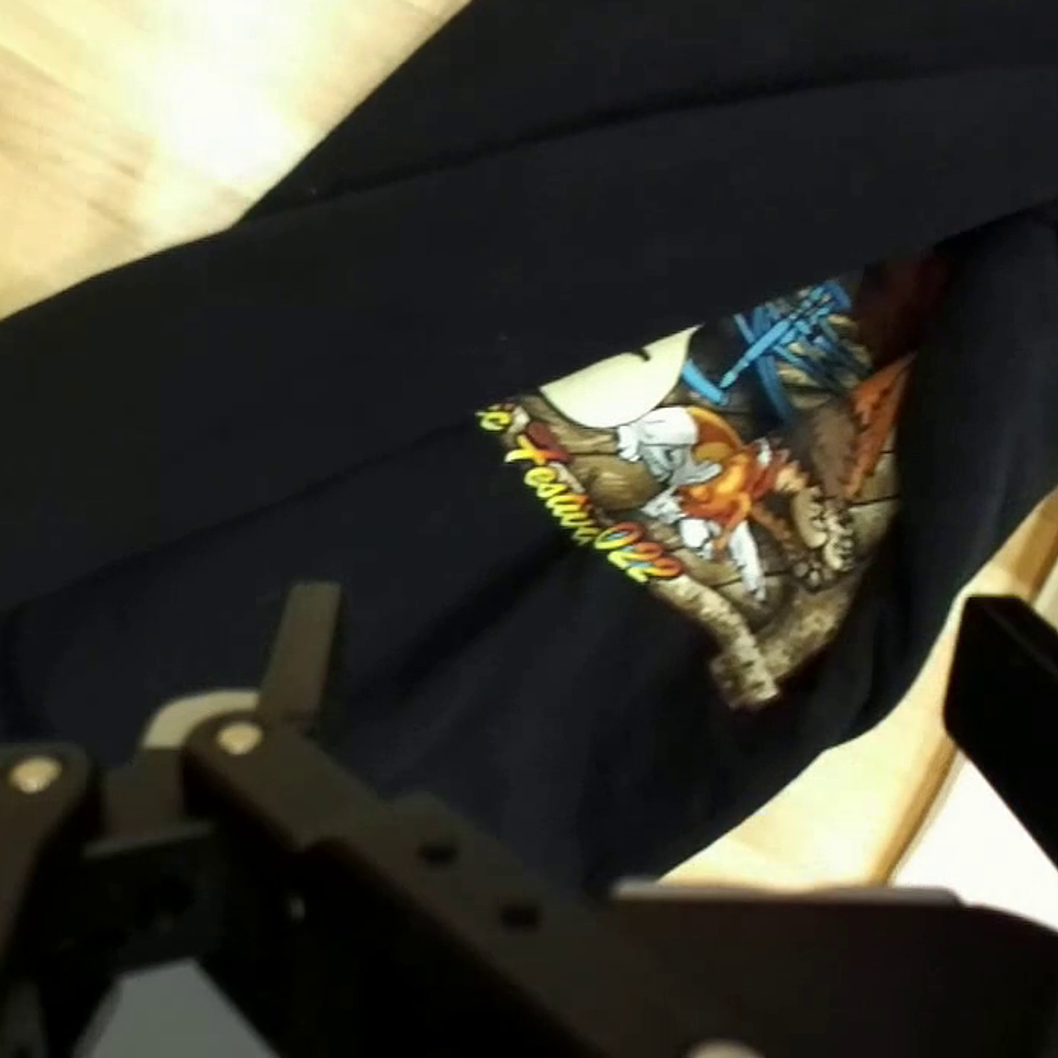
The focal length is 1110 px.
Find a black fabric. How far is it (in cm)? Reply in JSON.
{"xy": [663, 143], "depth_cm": 29.8}
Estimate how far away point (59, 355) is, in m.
0.306
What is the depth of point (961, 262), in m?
0.310
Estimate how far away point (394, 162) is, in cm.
30.4
